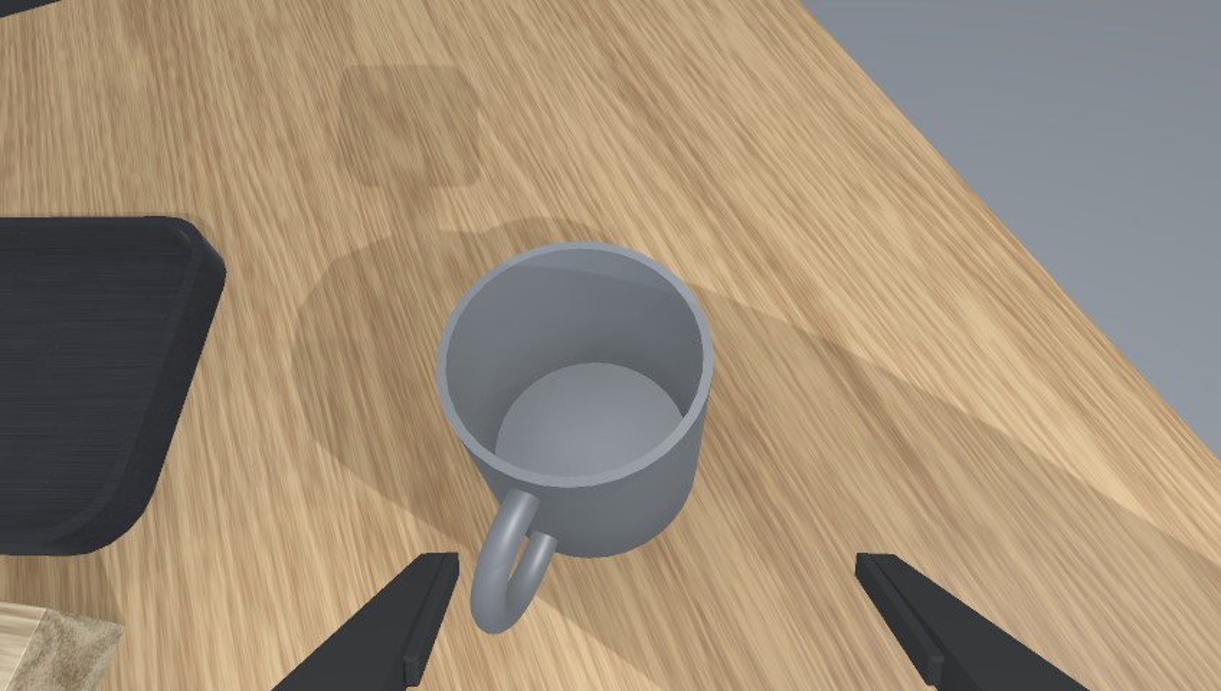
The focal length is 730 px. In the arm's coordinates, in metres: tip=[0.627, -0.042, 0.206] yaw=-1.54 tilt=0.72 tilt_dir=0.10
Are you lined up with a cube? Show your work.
Cube: at (53, 648)
Where the gripper would land if lowered straight down: (653, 658)
Offset right in the image ~ -0.193 m
Offset up in the image ~ 0.002 m
Image right, in the arm's axes = (cos(yaw), sin(yaw)) = (cos(-1.54), sin(-1.54)) = (0.031, -1.000)
Image up, in the arm's axes = (-sin(yaw), cos(yaw)) = (1.000, 0.031)
Move = offset right * image right + offset up * image up = -0.193 * (0.031, -1.000) + 0.002 * (1.000, 0.031) = (-0.004, 0.193) m
Goal = tip + move = (0.627, -0.042) + (-0.004, 0.193) = (0.623, 0.151) m
Length of the move = sqrt((-0.004)**2 + 0.193**2) = 0.193 m
Lined up (within 0.02 m)? 0.193 >= 0.02, so no
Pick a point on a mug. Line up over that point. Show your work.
Mug: at (573, 405)
Where the gripper would land if lowered straight down: (653, 658)
Offset right in the image ~ -0.029 m
Offset up in the image ~ 0.095 m
Image right, in the arm's axes = (cos(yaw), sin(yaw)) = (cos(-1.54), sin(-1.54)) = (0.031, -1.000)
Image up, in the arm's axes = (-sin(yaw), cos(yaw)) = (1.000, 0.031)
Move = offset right * image right + offset up * image up = -0.029 * (0.031, -1.000) + 0.095 * (1.000, 0.031) = (0.094, 0.032) m
Goal = tip + move = (0.627, -0.042) + (0.094, 0.032) = (0.721, -0.010) m
Length of the move = sqrt(0.094**2 + 0.032**2) = 0.099 m
Lined up already (within 0.02 m)? 0.099 >= 0.02, so no
